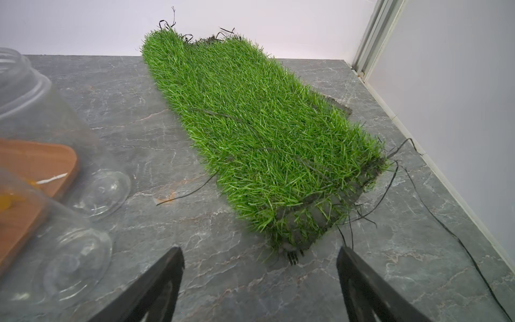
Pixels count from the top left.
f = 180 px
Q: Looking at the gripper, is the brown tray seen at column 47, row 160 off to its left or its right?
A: left
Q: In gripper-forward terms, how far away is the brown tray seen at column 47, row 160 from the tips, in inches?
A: roughly 4in
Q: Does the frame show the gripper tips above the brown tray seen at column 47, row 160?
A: no
